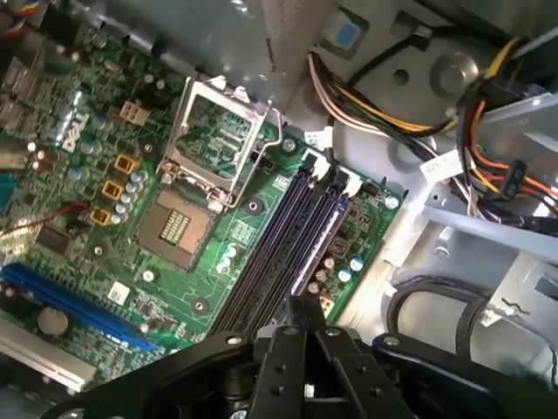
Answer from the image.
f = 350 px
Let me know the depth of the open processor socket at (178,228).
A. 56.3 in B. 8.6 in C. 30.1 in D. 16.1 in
B
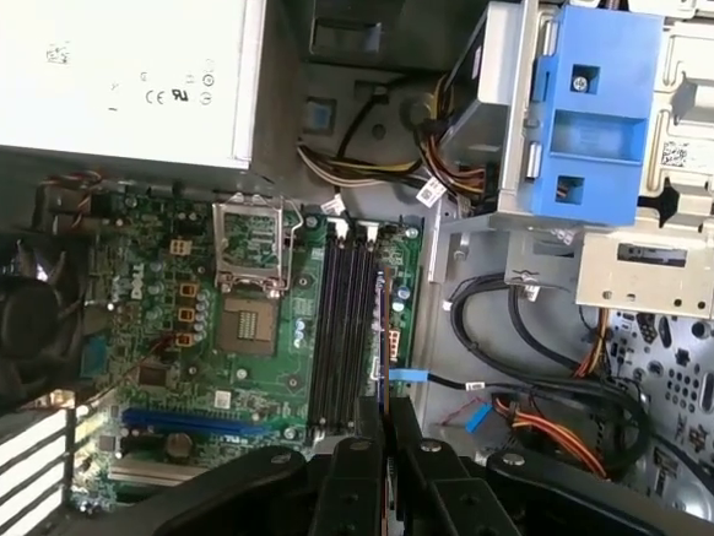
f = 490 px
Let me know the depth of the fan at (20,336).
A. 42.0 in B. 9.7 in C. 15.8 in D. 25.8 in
B
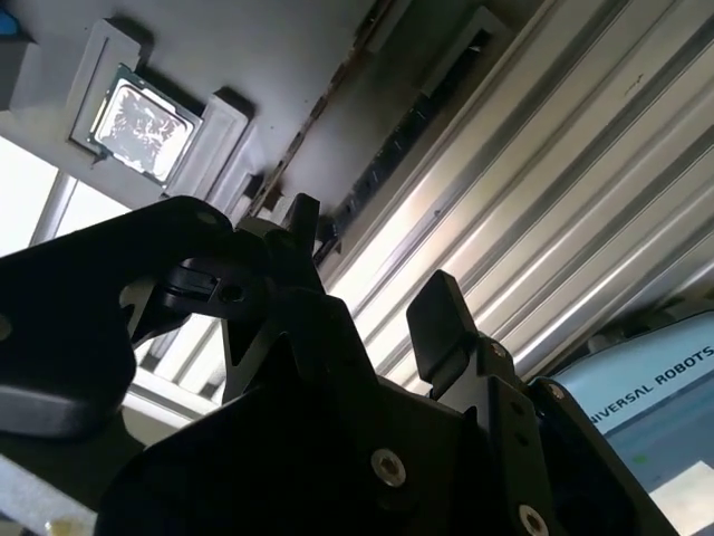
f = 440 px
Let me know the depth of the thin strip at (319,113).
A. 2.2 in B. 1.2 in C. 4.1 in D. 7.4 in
D
